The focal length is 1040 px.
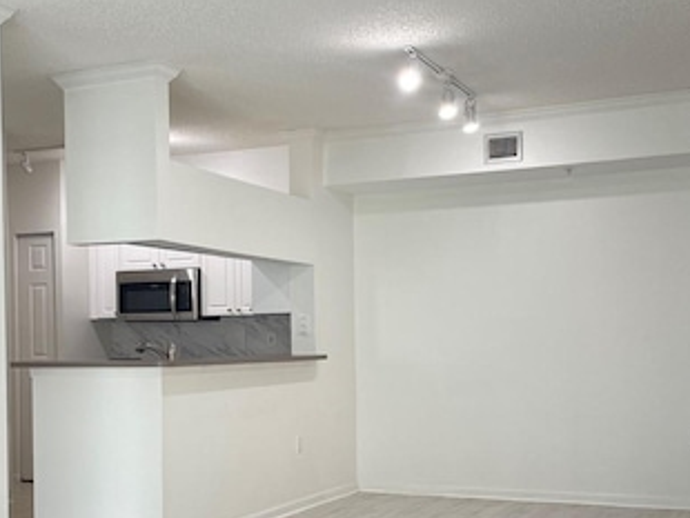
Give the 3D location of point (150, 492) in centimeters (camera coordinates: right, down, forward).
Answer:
(-103, 124, 537)

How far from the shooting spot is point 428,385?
25.3ft

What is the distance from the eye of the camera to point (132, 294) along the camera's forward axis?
7.87m

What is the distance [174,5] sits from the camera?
4.64 metres

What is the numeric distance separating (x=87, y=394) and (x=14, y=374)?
2.81 meters

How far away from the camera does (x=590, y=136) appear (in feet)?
22.5

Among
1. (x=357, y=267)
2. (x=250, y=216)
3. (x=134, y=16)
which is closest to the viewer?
(x=134, y=16)

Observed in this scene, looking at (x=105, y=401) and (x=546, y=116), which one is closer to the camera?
(x=105, y=401)

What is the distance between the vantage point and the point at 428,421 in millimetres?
7668

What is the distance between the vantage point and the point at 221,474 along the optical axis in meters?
5.97

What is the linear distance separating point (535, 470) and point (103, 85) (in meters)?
3.98

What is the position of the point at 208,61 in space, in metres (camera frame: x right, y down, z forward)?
(-0.73, -1.04, 5.56)

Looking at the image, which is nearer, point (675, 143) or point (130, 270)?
point (675, 143)

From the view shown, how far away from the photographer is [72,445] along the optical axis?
5.58 meters

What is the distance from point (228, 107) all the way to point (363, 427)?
8.86 feet

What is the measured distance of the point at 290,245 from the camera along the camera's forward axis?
23.2ft

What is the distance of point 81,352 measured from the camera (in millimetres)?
8135

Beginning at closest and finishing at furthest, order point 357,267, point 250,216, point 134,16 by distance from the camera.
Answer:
point 134,16 → point 250,216 → point 357,267

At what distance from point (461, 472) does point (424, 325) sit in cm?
110

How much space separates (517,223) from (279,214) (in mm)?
1755

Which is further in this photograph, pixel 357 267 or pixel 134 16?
pixel 357 267

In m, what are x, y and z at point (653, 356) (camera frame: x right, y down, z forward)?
(2.04, 0.66, 7.13)

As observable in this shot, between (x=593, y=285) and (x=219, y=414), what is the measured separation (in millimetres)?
2845
